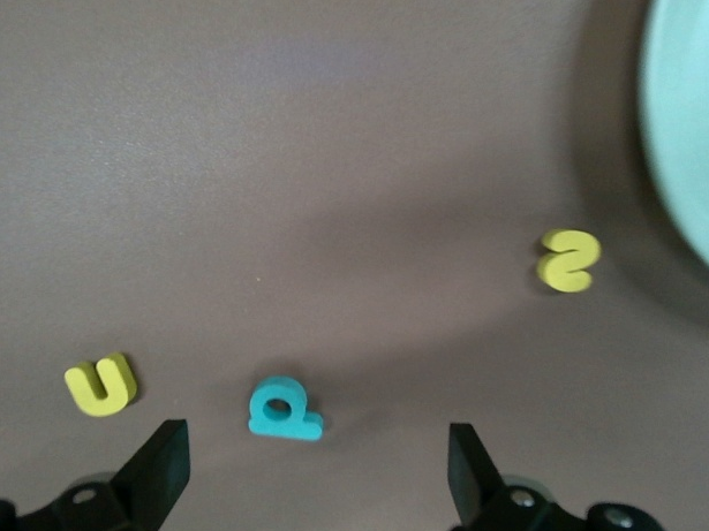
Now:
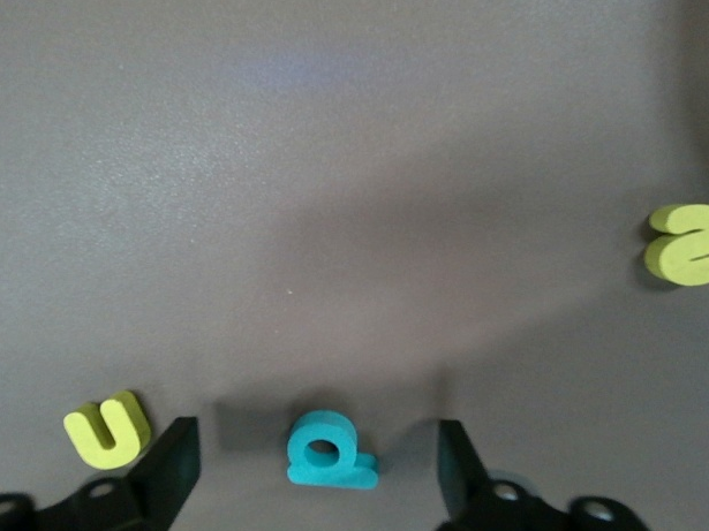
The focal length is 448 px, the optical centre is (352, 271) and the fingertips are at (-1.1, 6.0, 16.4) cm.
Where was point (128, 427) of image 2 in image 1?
[119, 382]
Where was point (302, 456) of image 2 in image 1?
[261, 411]
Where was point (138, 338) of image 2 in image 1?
[131, 309]
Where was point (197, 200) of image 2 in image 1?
[187, 200]
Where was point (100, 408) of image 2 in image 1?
[96, 365]
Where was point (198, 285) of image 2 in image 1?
[183, 269]
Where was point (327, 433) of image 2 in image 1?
[283, 394]
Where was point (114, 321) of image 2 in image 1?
[111, 295]
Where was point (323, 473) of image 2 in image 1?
[277, 426]
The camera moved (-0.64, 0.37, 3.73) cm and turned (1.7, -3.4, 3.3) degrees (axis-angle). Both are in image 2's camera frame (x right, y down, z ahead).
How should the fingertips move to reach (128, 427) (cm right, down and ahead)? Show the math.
In image 1: (119, 382)
Lens distortion: small
With the camera's turn undone = (119, 382) rotated by (-1.7, 3.4, -3.3) degrees = (157, 405)
Disparity in x = 157 - 128 = 29 px
Pixels from centre = 157 - 352 = -195 px
Depth = (focal length * move right - pixels from centre * move ahead) / disparity = (448 * (-0.64) - (-195) * 3.73) / 29 = (-286.72 - (-727.35)) / 29 = 440.63 / 29 = 15.2 cm
Right of the camera = (x - centre x) * depth / focal length = (128 - 352) * 15.2 / 448 = -7.6 cm
Down from the camera = (y - centre y) * depth / focal length = (427 - 271) * 15.2 / 448 = 5.3 cm
From the fingertips = (right, down, depth) - fingertips = (-7.6, 5.3, 15.2) - (-1.1, 6.0, 16.4) = (-6.5, -0.7, -1.2) cm
Between the fingers? no
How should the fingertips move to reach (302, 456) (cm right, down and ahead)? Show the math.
In image 1: (261, 411)
Lens distortion: small
With the camera's turn undone = (261, 411) rotated by (-1.7, 3.4, -3.3) degrees = (296, 429)
Disparity in y = 429 - 456 = -27 px
Pixels from centre = 429 - 271 = 158 px
Depth = (focal length * move down - pixels from centre * move ahead) / disparity = (448 * 0.37 - 158 * 3.73) / (-27) = (165.76 - 589.34) / (-27) = -423.58 / (-27) = 15.7 cm
Right of the camera = (x - centre x) * depth / focal length = (302 - 352) * 15.7 / 448 = -1.8 cm
Down from the camera = (y - centre y) * depth / focal length = (456 - 271) * 15.7 / 448 = 6.5 cm
From the fingertips = (right, down, depth) - fingertips = (-1.8, 6.5, 15.7) - (-1.1, 6.0, 16.4) = (-0.7, 0.5, -0.7) cm
Between the fingers? yes
